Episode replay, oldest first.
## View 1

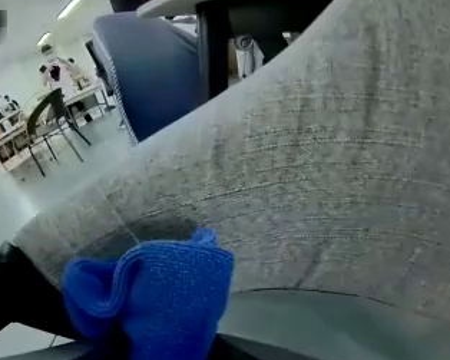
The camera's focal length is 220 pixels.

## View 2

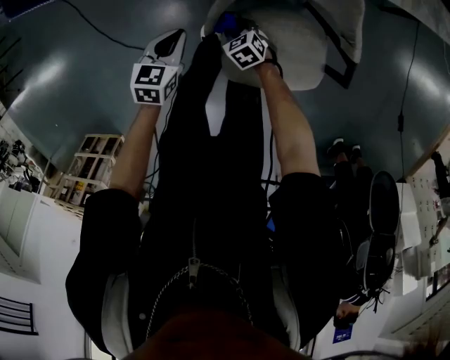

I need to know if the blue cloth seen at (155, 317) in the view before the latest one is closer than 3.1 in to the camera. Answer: Yes
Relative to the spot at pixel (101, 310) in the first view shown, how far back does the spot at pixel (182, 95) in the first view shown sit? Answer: I'd say 26.0 in.
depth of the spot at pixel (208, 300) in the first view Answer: It's about 2.3 in away.
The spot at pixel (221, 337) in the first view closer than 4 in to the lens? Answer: Yes
